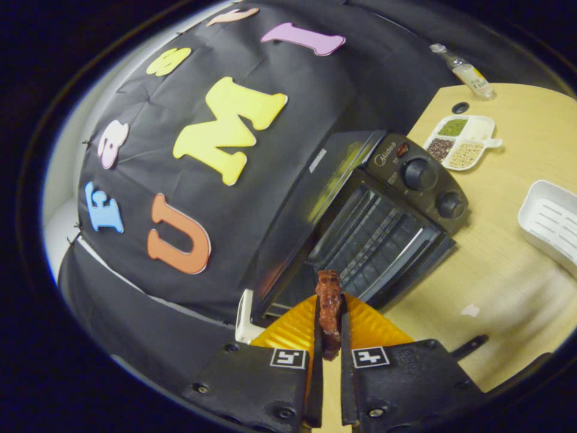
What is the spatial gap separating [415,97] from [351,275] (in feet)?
2.326

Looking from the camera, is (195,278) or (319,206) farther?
(195,278)

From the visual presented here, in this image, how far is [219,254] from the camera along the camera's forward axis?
2.198ft

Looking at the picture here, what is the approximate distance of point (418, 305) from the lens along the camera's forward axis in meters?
0.206

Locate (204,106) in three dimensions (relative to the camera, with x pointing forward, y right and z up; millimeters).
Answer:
(516, -326, 430)

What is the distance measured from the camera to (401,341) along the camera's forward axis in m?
0.062

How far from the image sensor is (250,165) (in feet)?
1.889

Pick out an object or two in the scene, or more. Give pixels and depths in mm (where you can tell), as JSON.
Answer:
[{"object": "small dark cap", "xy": [460, 107], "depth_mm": 244}, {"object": "wire rack", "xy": [371, 237]}, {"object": "bottle", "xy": [467, 71]}, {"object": "white ribbed tray", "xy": [564, 228]}, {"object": "wooden table", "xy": [518, 282]}, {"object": "black toaster oven", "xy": [356, 198]}]

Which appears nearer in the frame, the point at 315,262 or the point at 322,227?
the point at 322,227

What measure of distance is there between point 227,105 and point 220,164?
23.3 centimetres

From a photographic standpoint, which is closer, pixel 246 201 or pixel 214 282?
pixel 246 201

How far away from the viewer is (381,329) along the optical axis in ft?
0.257

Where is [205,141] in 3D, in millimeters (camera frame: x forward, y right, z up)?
(558, -291, 279)

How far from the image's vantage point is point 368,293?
0.259 m

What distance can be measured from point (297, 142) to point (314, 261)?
0.391 m

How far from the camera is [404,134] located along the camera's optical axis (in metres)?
0.510

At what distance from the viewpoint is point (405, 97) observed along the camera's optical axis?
17.85 inches

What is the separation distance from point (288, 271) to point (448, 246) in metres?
0.212
